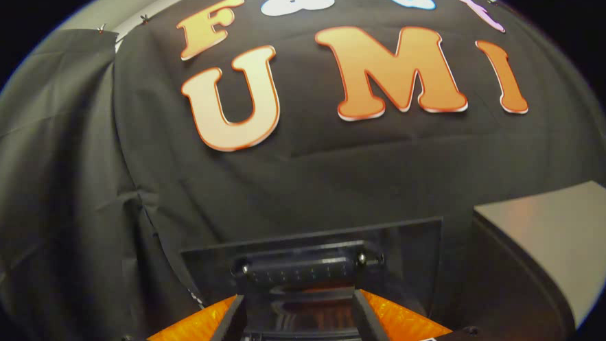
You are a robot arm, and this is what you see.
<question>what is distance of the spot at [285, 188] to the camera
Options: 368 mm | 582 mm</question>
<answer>582 mm</answer>
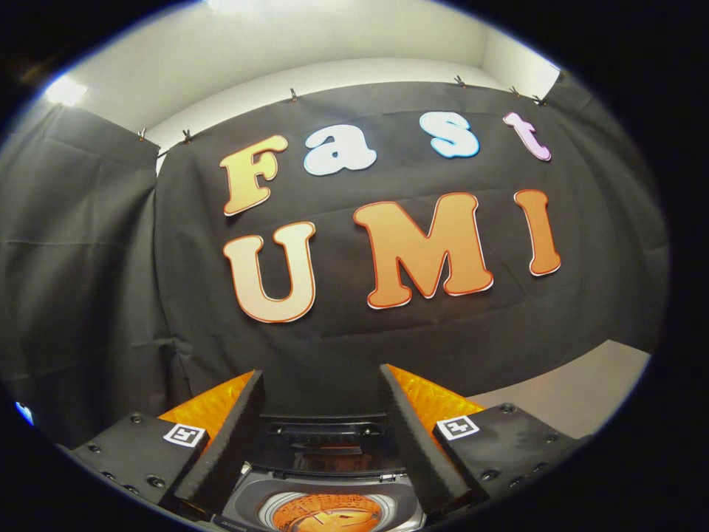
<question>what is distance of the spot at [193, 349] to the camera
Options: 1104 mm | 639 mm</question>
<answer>639 mm</answer>
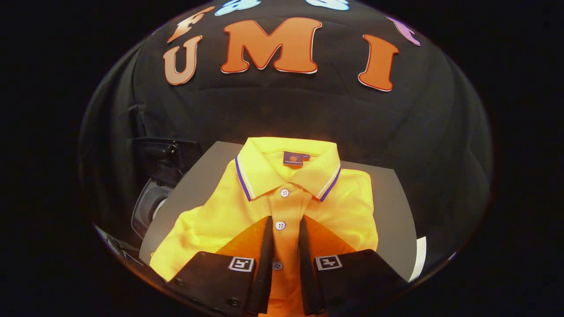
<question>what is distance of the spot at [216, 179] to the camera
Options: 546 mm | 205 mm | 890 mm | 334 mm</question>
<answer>205 mm</answer>
